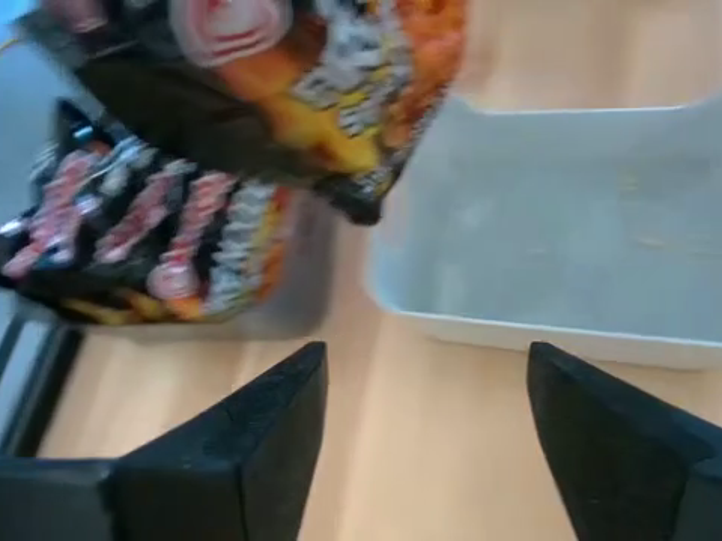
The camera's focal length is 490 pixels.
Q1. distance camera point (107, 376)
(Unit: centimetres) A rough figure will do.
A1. 37

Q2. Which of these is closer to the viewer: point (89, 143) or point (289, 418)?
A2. point (289, 418)

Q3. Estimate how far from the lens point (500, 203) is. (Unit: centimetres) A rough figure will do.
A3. 33

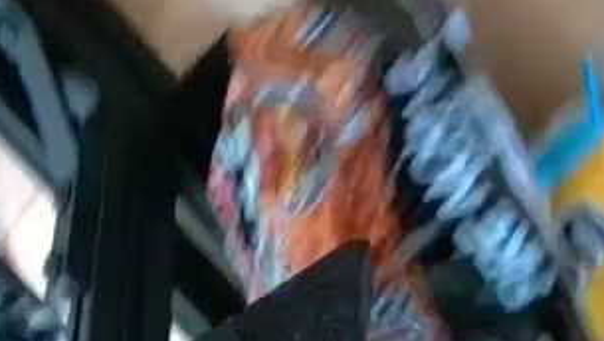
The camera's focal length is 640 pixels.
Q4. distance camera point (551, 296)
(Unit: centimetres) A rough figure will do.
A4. 12

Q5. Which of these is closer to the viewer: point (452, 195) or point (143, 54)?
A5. point (452, 195)

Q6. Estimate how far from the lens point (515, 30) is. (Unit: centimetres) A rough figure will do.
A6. 13

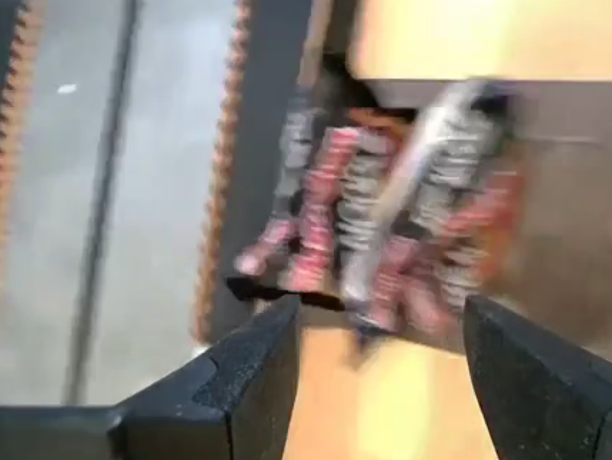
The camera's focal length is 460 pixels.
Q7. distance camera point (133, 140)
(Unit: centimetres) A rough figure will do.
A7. 163

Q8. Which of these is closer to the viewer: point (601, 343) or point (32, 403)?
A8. point (601, 343)

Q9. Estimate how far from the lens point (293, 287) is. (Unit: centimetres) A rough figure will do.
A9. 23

